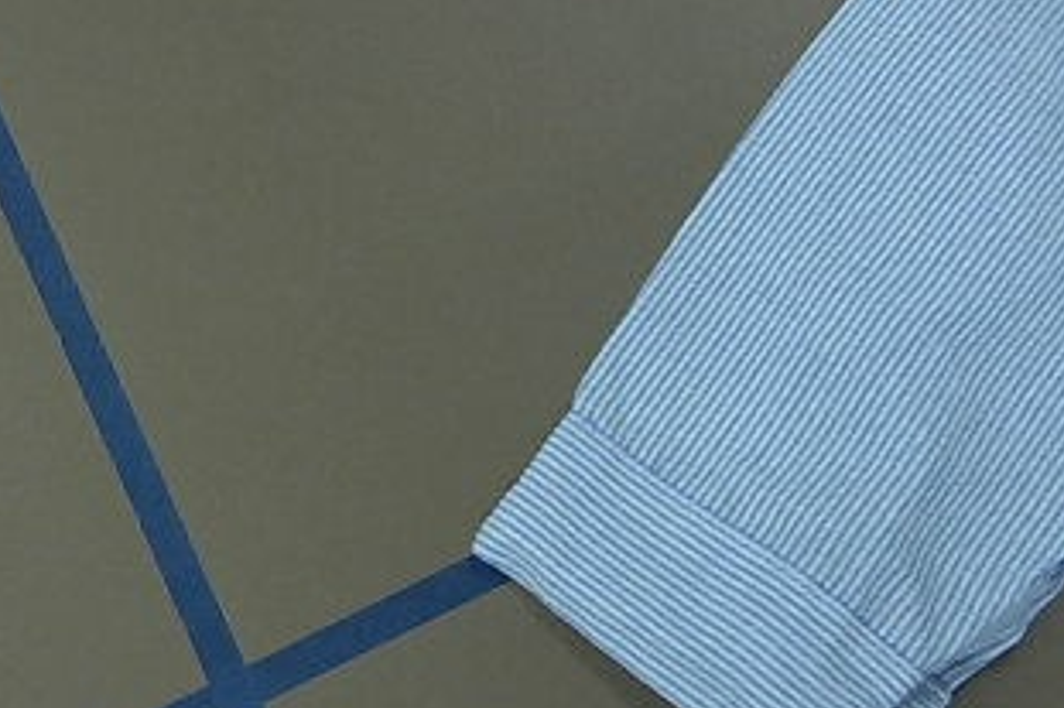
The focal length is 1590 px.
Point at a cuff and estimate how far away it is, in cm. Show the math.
Location: (668, 590)
Opposite edges: (665, 693), (766, 551)
Size in the image = √((766 - 665)² + (693 - 551)²) = 174 px
Real size ≈ 4.3 cm
Depth = focal length × real size / size in the image = 1590 × 4.3 / 174 = 39.3 cm
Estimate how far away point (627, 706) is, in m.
0.39
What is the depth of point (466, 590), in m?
0.40
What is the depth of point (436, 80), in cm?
43.2
